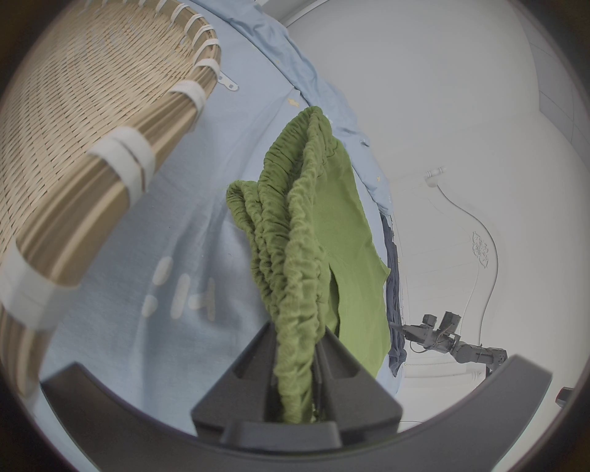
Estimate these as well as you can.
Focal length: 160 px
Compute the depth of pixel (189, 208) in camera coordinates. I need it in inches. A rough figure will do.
about 4 inches
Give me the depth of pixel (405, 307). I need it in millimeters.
about 791 millimeters
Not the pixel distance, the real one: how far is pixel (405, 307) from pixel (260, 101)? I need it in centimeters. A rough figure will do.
about 113 centimeters
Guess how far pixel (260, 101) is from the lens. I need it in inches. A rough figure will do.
about 8 inches
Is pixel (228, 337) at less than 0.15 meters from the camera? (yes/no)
yes
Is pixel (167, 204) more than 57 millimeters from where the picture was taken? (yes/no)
yes
